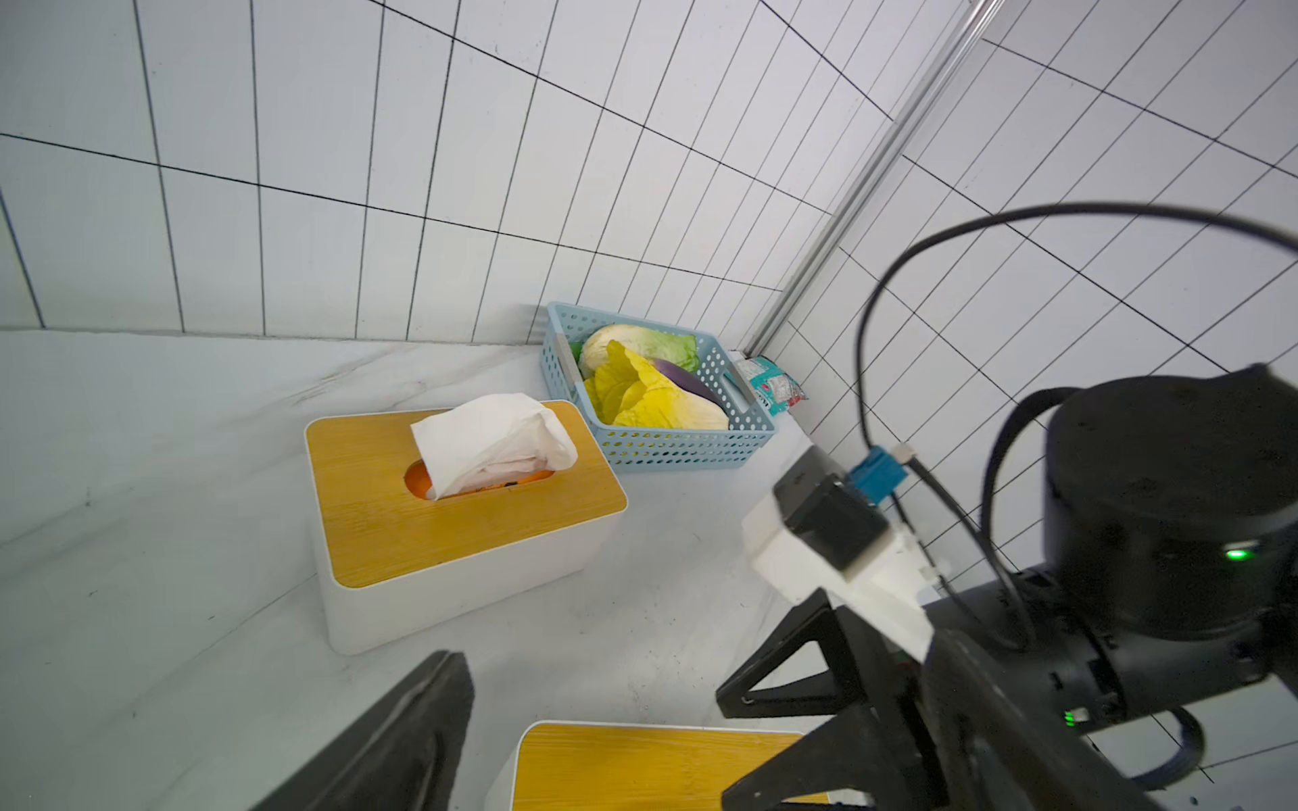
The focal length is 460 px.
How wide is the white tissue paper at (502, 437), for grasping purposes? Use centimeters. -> 6.6 cm
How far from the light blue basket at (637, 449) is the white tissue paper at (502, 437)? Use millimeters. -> 224 mm
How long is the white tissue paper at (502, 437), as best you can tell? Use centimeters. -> 10.4 cm
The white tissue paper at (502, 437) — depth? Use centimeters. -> 31.5 cm
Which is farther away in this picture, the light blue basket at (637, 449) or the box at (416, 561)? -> the light blue basket
